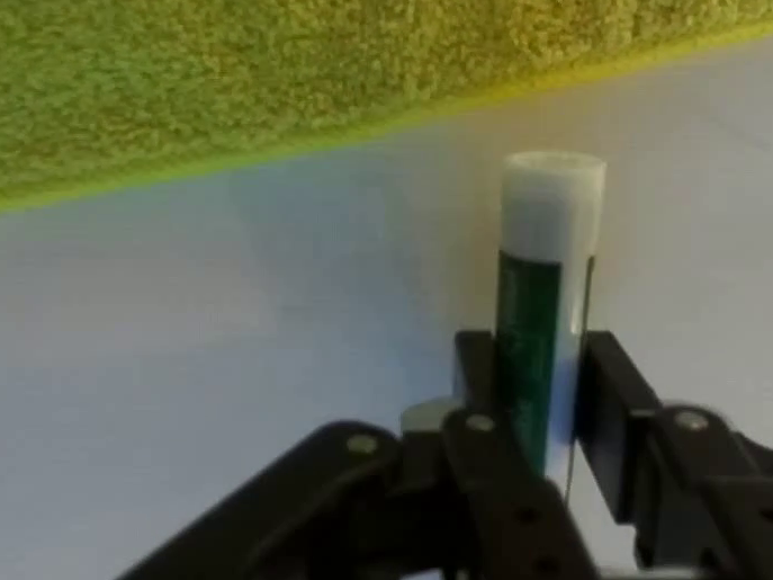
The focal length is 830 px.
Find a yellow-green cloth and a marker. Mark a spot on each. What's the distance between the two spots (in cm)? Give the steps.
Yellow-green cloth: at (56, 29), depth ≈ 15.8 cm
Marker: at (551, 196), depth ≈ 14.3 cm
Gap in the image plane ≈ 9.7 cm
Depth gap = 15.8 - 14.3 = 1.5 cm
Distance = √(gap in the image plane² + depth gap²) = √(9.7² + 1.5²) = 9.8 cm
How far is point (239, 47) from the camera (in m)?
0.163
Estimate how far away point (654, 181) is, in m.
0.179
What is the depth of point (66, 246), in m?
0.170
